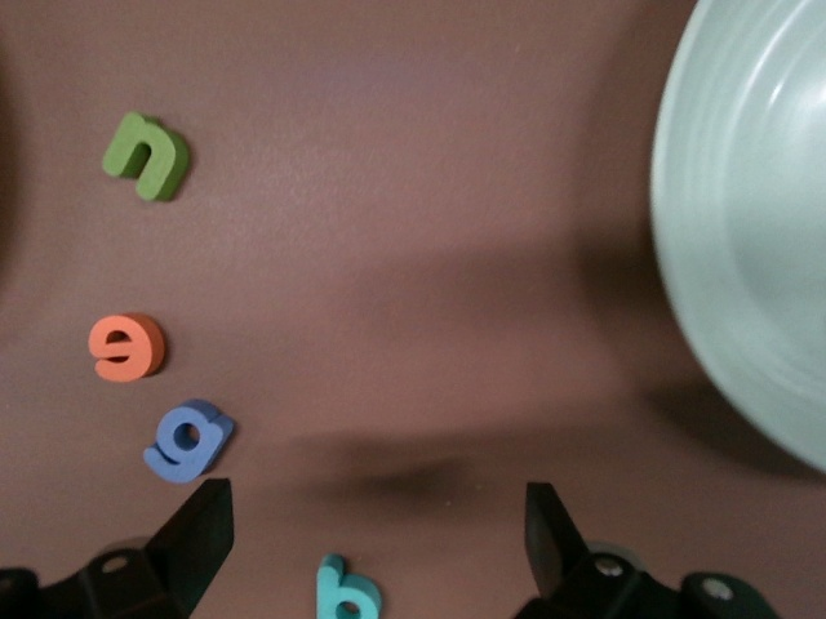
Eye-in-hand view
Need depth of the mint green plate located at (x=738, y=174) from the camera. Give it in centimetres. Just the number.
15.3
what's the side-to-side gap from the fingers to the mint green plate
Give it in centimetres. Just the number. Count left as positive.
-11.0
